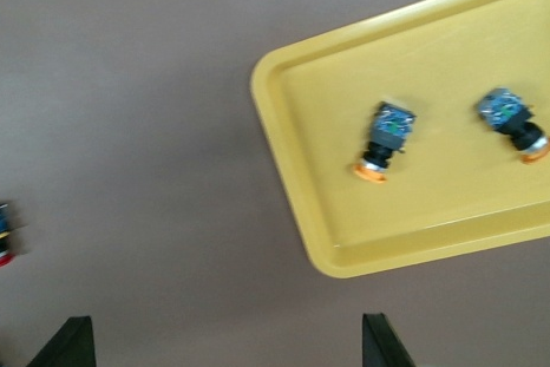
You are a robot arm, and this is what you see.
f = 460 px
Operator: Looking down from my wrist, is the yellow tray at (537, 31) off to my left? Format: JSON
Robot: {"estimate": false}
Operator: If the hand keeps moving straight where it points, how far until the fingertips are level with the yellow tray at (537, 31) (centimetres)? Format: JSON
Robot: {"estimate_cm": 28.1}
